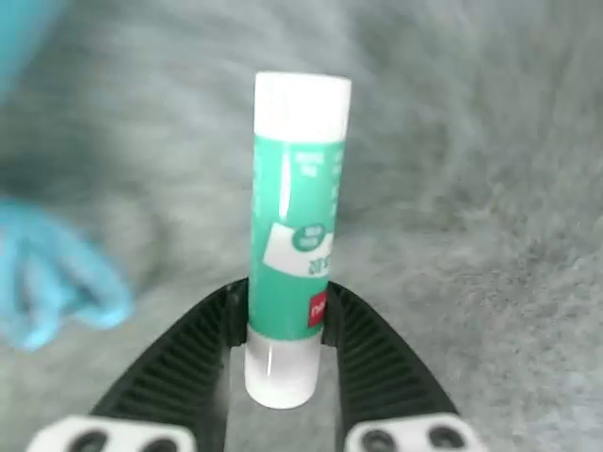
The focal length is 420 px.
Question: What distance is the spot at (308, 239) from the camera at in millimeters? Roughly is fine.
Answer: 106 mm

Question: What distance is the green-and-white glue stick near (295, 226) from the camera at in millimeters? Roughly is fine.
Answer: 104 mm

Question: What distance is the spot at (575, 234) from the camera at in millimeters? Roughly is fine.
Answer: 157 mm

Question: What distance is the spot at (341, 336) from the camera at in millimeters? Roughly is fine.
Answer: 108 mm

Question: What distance is the spot at (273, 53) from the camera at in millimeters? Roughly is fine.
Answer: 133 mm

Question: What distance is the spot at (505, 411) from the camera at in millimeters? Roughly is fine.
Answer: 194 mm

Question: what depth is the spot at (77, 20) at
(Unit: millimeters) Roughly is fine.
Answer: 129 mm

Question: Depth estimate for the spot at (36, 217), please. (Unit: millimeters) Roughly is fine.
Answer: 148 mm

